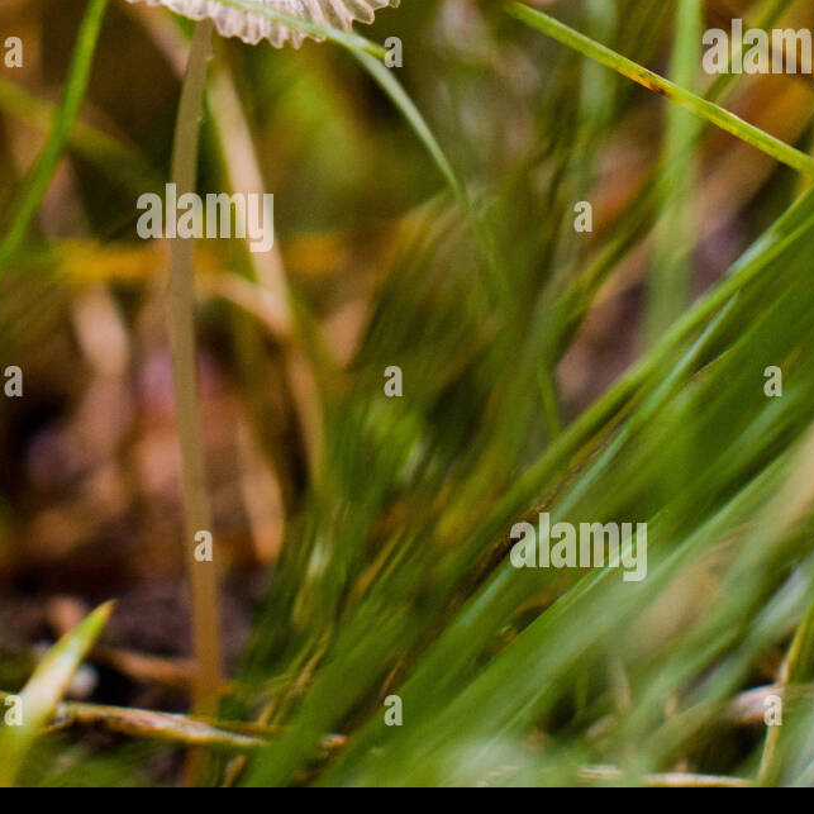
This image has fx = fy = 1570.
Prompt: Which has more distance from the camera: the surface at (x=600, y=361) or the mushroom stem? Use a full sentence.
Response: Ranking the mushroom stem and the surface at (x=600, y=361) by depth, the farther comes out as the surface at (x=600, y=361).

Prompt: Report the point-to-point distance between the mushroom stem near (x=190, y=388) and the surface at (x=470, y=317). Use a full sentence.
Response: Taking depth into account, the mushroom stem near (x=190, y=388) and the surface at (x=470, y=317) are 2.2 cm apart.

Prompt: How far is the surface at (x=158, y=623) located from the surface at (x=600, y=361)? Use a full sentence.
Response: The surface at (x=158, y=623) and the surface at (x=600, y=361) are 4.2 cm apart.

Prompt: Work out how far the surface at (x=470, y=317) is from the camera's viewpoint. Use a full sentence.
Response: The z-distance from the camera to the surface at (x=470, y=317) is 9.9 cm.

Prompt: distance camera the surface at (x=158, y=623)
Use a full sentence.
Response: The distance from the camera to the surface at (x=158, y=623) comes out to 10.9 cm.

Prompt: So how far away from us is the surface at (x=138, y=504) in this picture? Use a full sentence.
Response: From where the picture was taken, the surface at (x=138, y=504) is about 12.1 cm away.

